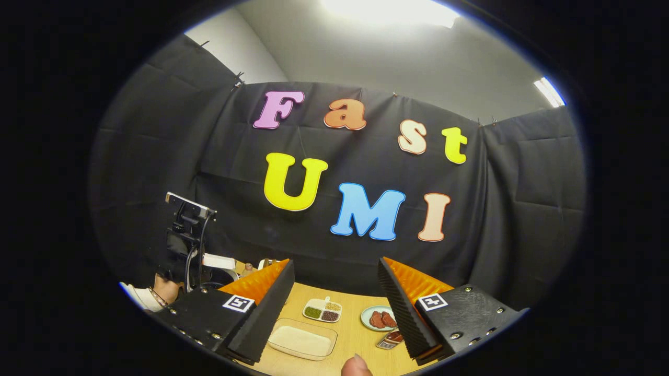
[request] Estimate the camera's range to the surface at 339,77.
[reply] 86.0 inches.
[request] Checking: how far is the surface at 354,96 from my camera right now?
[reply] 33.3 inches.
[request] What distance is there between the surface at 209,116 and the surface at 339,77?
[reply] 92.3 inches.
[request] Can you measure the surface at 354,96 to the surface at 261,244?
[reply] 42.9 inches.
